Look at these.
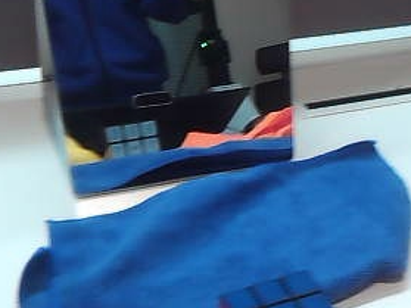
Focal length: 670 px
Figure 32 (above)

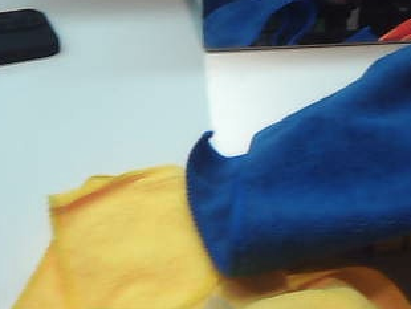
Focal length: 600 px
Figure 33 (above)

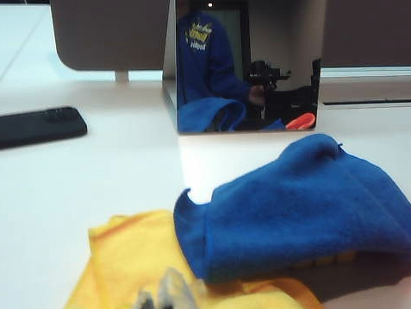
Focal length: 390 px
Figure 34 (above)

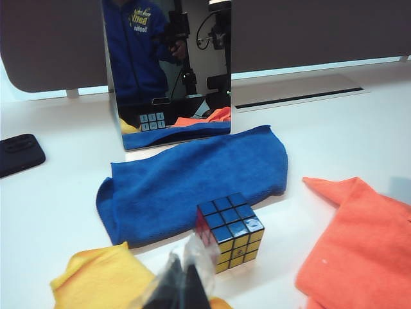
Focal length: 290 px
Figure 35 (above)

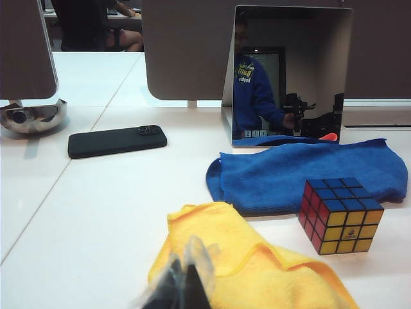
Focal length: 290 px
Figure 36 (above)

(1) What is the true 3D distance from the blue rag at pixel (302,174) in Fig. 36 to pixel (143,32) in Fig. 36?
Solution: 430 mm.
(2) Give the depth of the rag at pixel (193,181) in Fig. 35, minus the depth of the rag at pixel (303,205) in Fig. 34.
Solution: 150 mm.
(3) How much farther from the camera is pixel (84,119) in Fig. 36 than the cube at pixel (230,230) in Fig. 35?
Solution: 313 mm.
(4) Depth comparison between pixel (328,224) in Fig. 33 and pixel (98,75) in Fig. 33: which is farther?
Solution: Pixel (98,75) in Fig. 33.
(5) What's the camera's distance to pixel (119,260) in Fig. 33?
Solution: 276 mm.
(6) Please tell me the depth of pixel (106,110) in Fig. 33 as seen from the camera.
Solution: 428 mm.
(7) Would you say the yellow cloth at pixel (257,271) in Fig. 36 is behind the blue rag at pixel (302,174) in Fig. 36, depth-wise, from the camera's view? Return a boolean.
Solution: False
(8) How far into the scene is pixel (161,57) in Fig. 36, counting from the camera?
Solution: 632 mm.
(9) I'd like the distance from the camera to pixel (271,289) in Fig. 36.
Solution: 214 mm.
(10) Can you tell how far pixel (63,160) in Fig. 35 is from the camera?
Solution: 459 mm.
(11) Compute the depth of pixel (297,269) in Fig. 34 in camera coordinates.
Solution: 317 mm.
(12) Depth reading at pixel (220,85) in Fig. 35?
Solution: 512 mm.
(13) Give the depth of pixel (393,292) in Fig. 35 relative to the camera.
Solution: 321 mm.
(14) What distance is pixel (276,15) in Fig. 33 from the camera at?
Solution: 504 mm.
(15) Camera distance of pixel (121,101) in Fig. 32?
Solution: 547 mm.
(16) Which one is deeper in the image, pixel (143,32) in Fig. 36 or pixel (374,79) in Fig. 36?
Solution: Pixel (374,79) in Fig. 36.
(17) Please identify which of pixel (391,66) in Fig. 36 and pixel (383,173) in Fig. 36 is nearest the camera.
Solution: Pixel (383,173) in Fig. 36.
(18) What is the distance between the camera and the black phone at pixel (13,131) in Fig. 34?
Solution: 479 mm.
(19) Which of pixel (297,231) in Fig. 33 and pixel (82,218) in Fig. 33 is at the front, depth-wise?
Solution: Pixel (297,231) in Fig. 33.
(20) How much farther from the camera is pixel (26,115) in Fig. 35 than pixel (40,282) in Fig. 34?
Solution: 258 mm.
